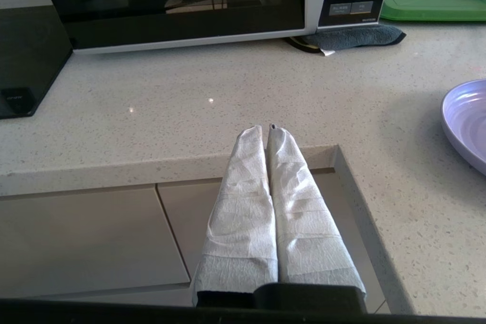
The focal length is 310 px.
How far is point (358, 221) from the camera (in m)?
0.301
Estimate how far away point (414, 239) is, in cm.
26.1
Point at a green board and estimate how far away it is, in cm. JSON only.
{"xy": [415, 3], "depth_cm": 56.6}
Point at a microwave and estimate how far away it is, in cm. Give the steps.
Position in the image: (121, 16)
Edge pixels: (59, 17), (379, 17)
Size in the image = 379 - 59 = 320 px
Real size ~ 48.3 cm
Depth = focal length * real size / size in the image = 310 * 48.3 / 320 = 46.8 cm
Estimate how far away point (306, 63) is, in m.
0.477
